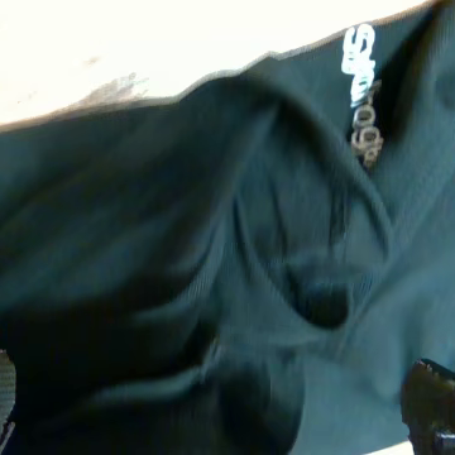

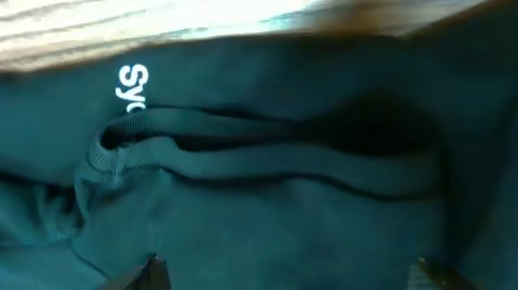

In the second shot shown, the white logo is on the left.
